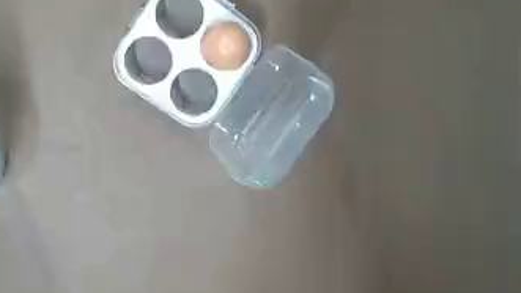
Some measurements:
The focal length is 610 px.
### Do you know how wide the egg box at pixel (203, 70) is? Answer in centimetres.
9.8 centimetres

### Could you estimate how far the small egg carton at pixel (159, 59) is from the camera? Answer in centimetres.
53.2 centimetres

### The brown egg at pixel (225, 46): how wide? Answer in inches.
1.6 inches

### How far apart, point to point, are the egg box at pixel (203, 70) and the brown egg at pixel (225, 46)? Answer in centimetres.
3.1 centimetres

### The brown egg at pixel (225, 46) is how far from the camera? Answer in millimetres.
490 millimetres

